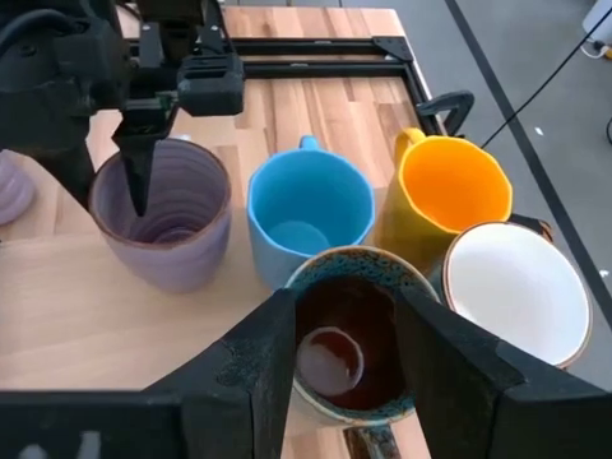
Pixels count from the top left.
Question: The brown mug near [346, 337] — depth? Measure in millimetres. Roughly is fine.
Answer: 320

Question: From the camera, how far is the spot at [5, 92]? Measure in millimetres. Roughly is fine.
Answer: 158

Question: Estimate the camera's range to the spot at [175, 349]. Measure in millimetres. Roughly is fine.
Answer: 319

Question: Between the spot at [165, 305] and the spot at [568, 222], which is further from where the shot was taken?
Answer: spot at [568, 222]

